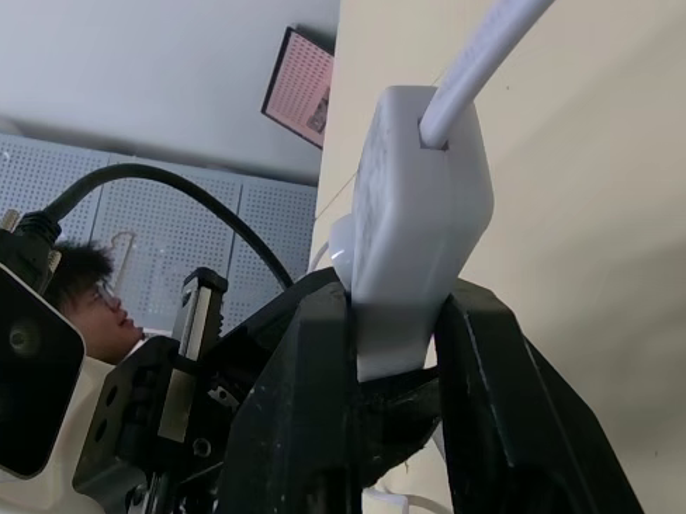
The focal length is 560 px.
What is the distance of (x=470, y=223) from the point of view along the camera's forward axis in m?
0.070

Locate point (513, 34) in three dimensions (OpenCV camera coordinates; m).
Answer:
(0.019, -0.025, 0.061)

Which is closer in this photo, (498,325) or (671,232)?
(498,325)

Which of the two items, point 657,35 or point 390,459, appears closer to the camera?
point 390,459

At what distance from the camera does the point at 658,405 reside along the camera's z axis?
0.161 meters

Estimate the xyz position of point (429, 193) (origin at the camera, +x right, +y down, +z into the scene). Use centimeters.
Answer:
(1.1, -0.8, 6.9)

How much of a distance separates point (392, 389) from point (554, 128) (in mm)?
174

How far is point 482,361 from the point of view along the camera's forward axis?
70 mm

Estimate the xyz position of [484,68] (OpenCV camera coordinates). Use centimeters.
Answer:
(1.6, -2.2, 6.4)

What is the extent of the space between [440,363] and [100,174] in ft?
0.510

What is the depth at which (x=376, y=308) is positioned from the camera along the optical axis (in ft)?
0.271

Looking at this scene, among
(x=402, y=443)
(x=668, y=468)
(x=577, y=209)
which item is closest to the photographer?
(x=402, y=443)

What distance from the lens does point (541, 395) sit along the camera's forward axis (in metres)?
0.067

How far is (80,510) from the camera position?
0.438 feet

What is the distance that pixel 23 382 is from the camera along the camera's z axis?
0.398 ft

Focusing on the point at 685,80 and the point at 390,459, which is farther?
the point at 685,80

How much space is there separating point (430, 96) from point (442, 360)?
0.125 feet

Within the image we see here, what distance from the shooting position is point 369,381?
0.100m

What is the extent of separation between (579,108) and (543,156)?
26 mm

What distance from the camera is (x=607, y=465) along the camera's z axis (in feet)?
0.206

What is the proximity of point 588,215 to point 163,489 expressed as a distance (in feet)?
0.547

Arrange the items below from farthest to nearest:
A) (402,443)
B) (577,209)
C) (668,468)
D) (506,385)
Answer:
(577,209)
(668,468)
(402,443)
(506,385)

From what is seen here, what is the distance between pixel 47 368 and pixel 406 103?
10.5cm
